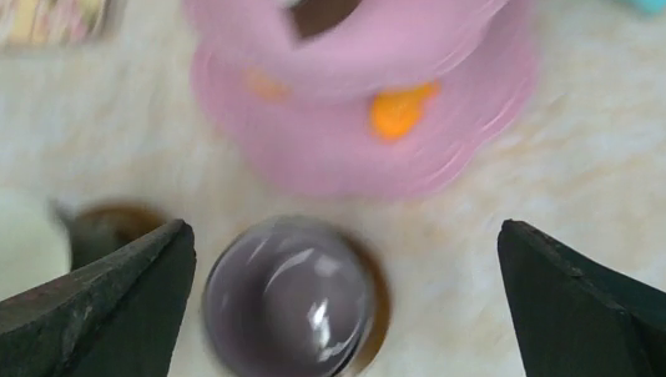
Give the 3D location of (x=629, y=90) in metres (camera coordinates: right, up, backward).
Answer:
(0.217, 0.072, -0.377)

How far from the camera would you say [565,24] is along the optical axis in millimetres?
396

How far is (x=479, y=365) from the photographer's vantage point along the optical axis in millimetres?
354

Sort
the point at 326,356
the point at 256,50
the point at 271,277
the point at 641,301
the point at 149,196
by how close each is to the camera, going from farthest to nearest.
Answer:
the point at 149,196 > the point at 271,277 > the point at 326,356 > the point at 256,50 > the point at 641,301

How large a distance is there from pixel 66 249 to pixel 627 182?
0.353m

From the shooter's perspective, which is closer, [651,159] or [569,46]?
[651,159]

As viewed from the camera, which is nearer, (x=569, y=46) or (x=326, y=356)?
(x=326, y=356)

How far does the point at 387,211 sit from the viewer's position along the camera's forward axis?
0.385m

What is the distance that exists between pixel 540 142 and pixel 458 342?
0.497ft

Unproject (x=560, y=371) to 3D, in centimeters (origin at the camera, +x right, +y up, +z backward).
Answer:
(4.6, -3.6, -10.7)

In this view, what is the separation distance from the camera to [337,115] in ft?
1.323

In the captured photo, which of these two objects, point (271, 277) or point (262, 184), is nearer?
point (271, 277)

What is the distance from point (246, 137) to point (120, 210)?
0.109m

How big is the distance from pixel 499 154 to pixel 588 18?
130 millimetres

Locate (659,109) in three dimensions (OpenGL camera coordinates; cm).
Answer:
(23.6, 5.7, -37.1)

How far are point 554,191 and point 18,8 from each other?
466 millimetres

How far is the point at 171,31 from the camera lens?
0.446 metres

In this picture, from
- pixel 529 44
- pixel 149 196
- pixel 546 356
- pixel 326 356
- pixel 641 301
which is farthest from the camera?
pixel 149 196

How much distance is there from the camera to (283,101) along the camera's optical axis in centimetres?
41.1

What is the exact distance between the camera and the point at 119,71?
0.444 m

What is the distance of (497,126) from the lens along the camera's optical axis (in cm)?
37.1

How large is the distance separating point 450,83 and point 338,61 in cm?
12.8

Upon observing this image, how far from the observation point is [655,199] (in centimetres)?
35.9
